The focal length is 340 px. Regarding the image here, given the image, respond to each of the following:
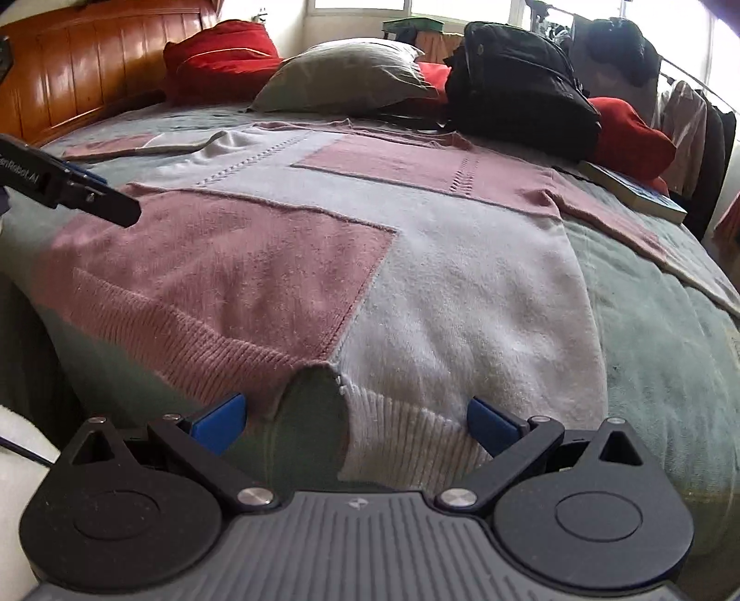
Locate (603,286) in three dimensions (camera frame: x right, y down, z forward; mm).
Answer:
(201, -25, 230)

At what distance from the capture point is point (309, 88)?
68.5 cm

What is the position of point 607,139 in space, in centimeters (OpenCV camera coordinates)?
(65.5, -46.9, 63.7)

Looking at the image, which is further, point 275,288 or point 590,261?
point 590,261

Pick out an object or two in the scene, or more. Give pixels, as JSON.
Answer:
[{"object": "wooden headboard", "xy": [88, 60]}]

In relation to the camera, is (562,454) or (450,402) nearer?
(562,454)

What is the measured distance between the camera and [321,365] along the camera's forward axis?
0.153m

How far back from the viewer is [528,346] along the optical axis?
17.3 centimetres

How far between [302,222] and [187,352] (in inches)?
4.80

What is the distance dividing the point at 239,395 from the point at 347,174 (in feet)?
0.870

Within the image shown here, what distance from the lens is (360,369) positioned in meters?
0.158

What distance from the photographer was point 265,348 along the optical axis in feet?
0.539

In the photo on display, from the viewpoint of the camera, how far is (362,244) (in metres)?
0.219

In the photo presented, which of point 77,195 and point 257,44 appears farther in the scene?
point 257,44

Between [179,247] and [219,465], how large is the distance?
19.6 centimetres

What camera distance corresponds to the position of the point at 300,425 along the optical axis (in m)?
0.147

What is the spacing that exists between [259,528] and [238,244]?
0.649ft

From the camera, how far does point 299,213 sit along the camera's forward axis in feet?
0.806
